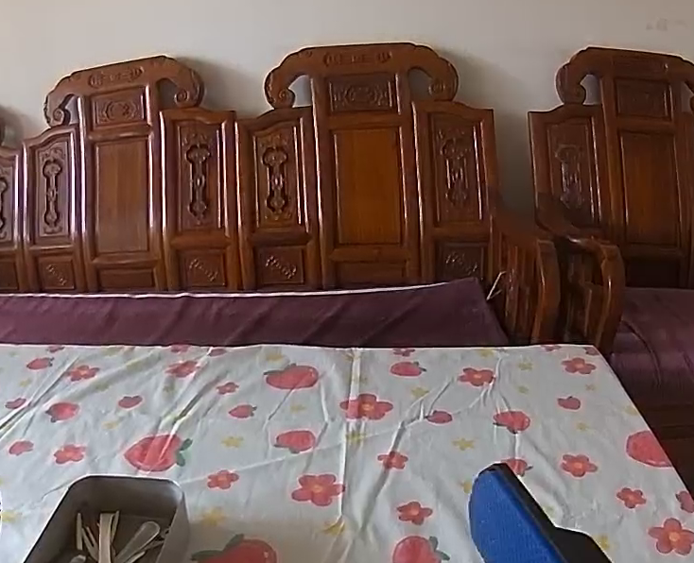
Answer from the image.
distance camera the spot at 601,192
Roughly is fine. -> 1.5 m
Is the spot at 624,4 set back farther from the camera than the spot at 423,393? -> Yes
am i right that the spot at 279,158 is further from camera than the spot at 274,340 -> Yes
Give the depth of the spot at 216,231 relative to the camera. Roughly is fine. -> 1.6 m
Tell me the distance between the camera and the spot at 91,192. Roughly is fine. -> 1.6 m
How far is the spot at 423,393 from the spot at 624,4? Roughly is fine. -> 1.3 m
